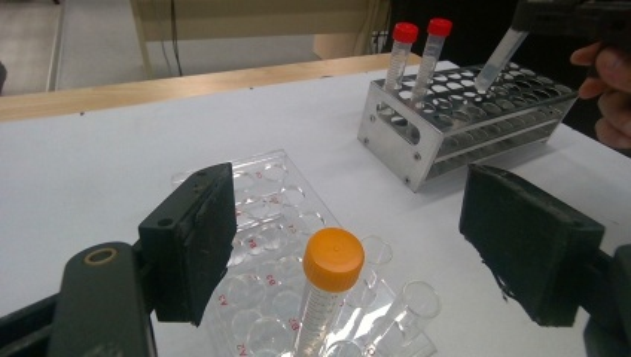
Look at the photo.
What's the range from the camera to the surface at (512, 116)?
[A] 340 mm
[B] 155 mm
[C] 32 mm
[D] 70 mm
[A] 340 mm
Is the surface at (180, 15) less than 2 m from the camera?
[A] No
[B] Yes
[B] Yes
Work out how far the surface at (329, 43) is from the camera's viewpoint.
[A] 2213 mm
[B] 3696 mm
[A] 2213 mm
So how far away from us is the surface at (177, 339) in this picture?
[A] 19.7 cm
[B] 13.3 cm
[A] 19.7 cm
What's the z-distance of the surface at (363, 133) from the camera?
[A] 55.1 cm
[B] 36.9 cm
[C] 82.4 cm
[B] 36.9 cm
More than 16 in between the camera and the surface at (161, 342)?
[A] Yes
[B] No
[B] No
